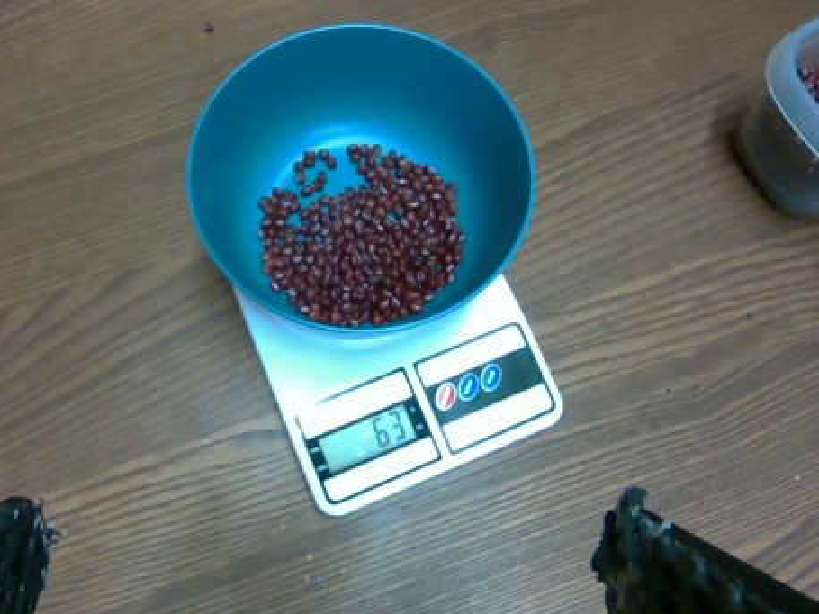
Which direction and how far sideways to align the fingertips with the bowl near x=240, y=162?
left: 5.1 centimetres
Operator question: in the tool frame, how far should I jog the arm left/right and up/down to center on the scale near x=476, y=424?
right: 8.2 centimetres / down: 12.4 centimetres
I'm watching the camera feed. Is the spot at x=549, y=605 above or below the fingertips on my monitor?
below
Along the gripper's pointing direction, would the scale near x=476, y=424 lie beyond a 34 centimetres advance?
no
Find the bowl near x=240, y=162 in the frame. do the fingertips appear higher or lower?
lower
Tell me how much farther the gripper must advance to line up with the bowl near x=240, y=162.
25.8 centimetres
